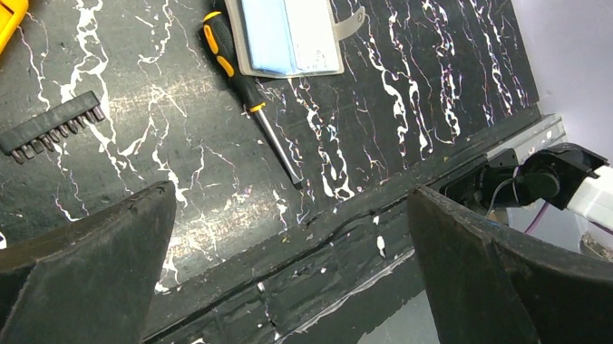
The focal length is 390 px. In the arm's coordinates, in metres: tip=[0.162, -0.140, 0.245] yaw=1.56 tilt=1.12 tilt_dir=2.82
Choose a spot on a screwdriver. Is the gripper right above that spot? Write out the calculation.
Screwdriver: pixel (218, 35)
Where the gripper would land: (147, 197)
Gap right in the picture ≈ 0.049 m
Gap up in the picture ≈ 0.152 m
Picture right, in the arm's axes = (cos(yaw), sin(yaw)) = (cos(1.56), sin(1.56)) = (0.011, 1.000)
Picture up, in the arm's axes = (-sin(yaw), cos(yaw)) = (-1.000, 0.011)
Move = gap right · picture right + gap up · picture up = 0.049 · (0.011, 1.000) + 0.152 · (-1.000, 0.011) = (-0.151, 0.051) m
New position = tip + move = (0.162, -0.140) + (-0.151, 0.051) = (0.011, -0.089) m
Distance to move = √((-0.151)² + 0.051²) = 0.159 m
Lined up (within 0.02 m)? 0.159 ≥ 0.02, so no
